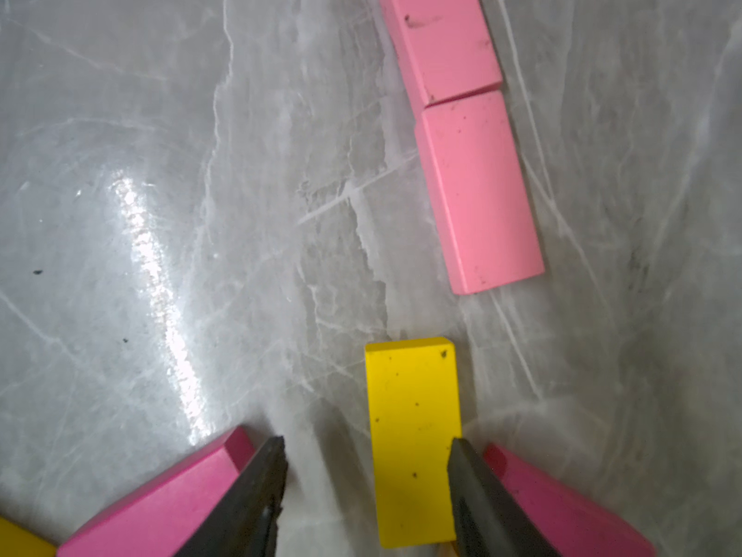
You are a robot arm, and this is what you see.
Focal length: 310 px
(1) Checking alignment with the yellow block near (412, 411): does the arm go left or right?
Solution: right
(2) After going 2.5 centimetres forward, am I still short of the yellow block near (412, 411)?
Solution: no
